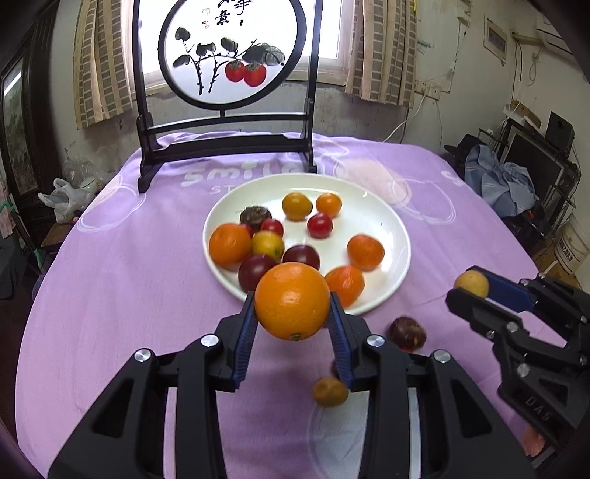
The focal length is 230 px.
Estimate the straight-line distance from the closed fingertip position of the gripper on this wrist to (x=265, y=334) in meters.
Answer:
0.092

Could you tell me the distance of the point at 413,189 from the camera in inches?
15.86

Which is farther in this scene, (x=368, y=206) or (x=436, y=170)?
(x=436, y=170)

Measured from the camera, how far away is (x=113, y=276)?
223mm

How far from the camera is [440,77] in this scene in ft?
2.520

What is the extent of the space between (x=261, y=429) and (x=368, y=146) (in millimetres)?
598

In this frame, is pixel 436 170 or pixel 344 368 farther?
pixel 436 170

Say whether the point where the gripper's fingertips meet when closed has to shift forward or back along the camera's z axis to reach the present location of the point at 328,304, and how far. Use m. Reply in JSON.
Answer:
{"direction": "back", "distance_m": 0.025}

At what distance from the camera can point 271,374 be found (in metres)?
0.175

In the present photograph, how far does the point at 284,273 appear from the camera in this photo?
0.104 metres

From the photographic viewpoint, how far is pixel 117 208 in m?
0.316

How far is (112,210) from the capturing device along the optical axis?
1.016 ft

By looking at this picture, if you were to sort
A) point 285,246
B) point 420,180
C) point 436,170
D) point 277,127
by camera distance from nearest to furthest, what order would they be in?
point 285,246, point 420,180, point 436,170, point 277,127

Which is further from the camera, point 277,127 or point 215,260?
point 277,127

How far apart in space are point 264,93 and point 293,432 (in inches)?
18.01

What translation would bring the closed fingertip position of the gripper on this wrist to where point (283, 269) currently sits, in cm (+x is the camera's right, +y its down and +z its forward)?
(-0.4, -2.3, -2.4)

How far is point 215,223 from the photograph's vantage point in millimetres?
276

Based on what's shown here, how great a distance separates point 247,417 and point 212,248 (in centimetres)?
16.3

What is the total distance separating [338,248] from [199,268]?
0.564ft

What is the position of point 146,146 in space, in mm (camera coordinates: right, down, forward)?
(-298, -198, 366)

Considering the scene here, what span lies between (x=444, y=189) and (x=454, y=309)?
42.3 cm

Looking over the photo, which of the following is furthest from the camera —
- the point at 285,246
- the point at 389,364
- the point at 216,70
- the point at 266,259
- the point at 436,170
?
the point at 436,170

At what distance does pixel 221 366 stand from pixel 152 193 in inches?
15.74

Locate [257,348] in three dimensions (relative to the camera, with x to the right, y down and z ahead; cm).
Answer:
(-3.1, 9.6, 19.2)

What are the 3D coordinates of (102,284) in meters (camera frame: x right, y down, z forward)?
(-0.241, 0.053, 0.211)

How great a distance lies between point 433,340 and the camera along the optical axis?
197 millimetres

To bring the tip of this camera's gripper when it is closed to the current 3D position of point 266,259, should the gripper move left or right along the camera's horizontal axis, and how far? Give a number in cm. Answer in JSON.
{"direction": "left", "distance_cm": 2.4}
